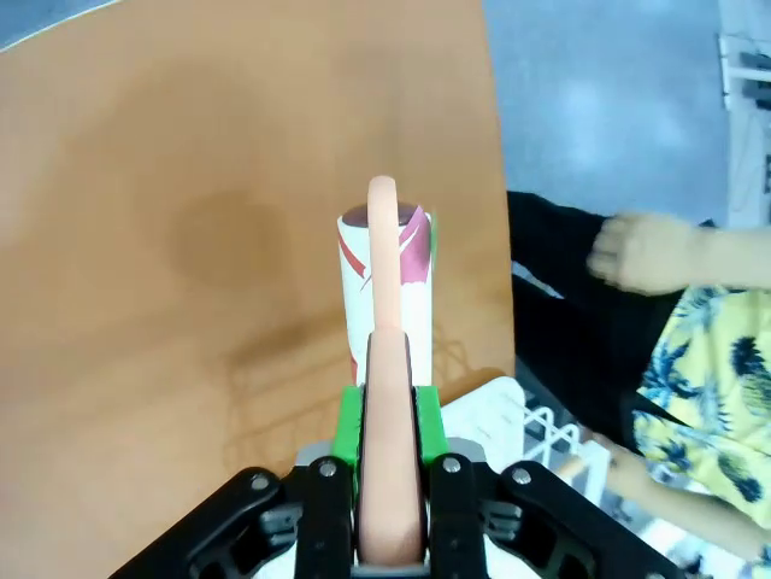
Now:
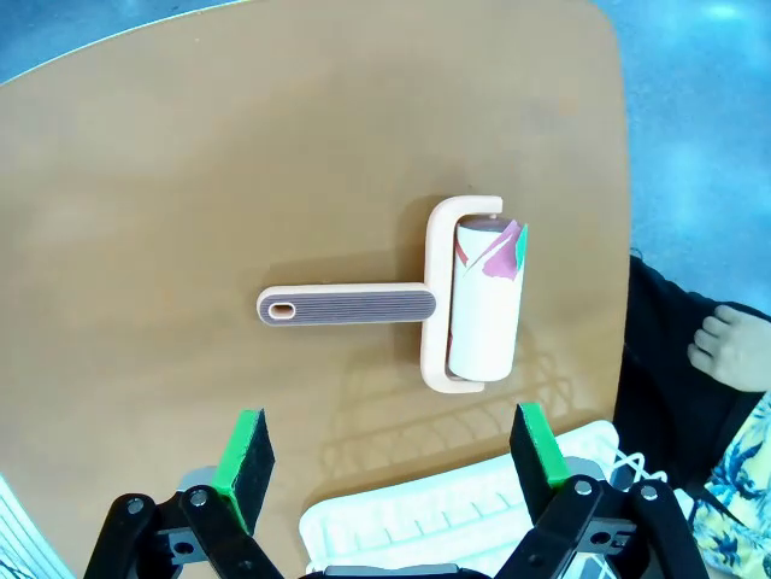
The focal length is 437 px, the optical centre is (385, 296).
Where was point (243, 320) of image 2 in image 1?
[119, 339]
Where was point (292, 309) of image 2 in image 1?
moved
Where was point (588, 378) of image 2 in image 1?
[480, 337]
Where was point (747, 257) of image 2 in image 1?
[648, 187]
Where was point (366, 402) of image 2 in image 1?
[255, 397]
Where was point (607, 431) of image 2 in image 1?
[510, 387]
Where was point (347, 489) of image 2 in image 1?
hidden
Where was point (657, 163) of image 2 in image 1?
[546, 105]
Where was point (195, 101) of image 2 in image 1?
[37, 128]
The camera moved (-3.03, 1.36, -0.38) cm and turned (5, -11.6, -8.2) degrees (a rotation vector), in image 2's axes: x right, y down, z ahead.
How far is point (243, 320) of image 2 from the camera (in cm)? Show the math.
Match in image 1: (119, 339)
Lens distortion: too large to triangulate
Depth by eye ≈ 27.7 cm
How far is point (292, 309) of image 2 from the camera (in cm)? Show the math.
Match in image 1: it moved, so can't triangulate
Depth by eye ≈ 27.2 cm
